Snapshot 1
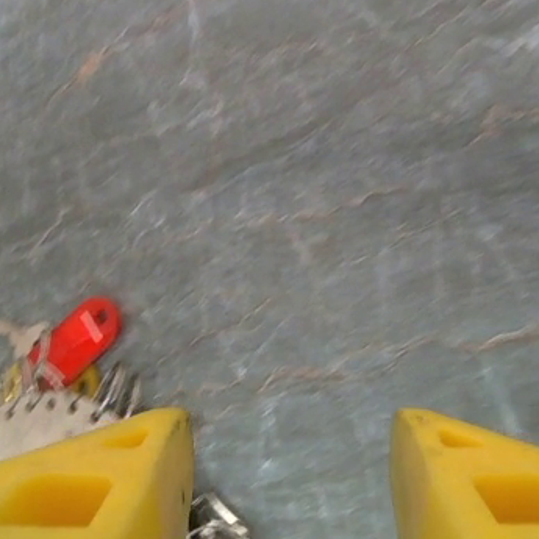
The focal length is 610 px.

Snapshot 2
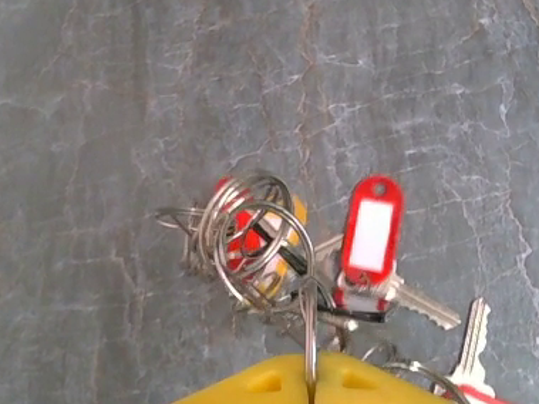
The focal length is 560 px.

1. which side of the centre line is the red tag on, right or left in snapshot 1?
Left
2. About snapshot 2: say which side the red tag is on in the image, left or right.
Right
